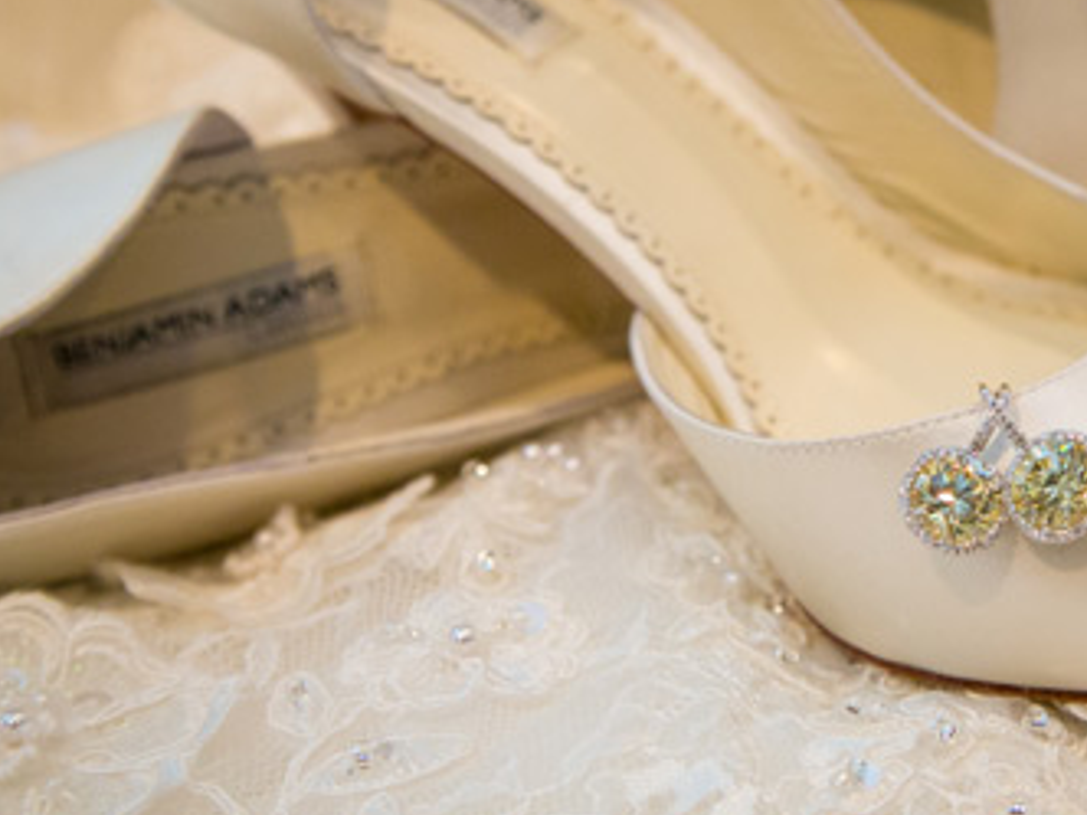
Prompt: What does the brand label inside shoe @ (191,332) measure across, in mm? Roughly is fine. Number only.
Response: 11

Prompt: Actual length of the brand label inside shoe @ (191,332), please. (Unit: mm) Roughly is fine. Number only.
Response: 51

Prompt: Report the depth value at the brand label inside shoe @ (191,332). (Unit: mm) Roughly is fine. Number only.
Response: 327

Prompt: At what distance from the camera does the pair of diamond earrings @ (1019,492) appear, in mm? Roughly is fine. Number only.
Response: 262

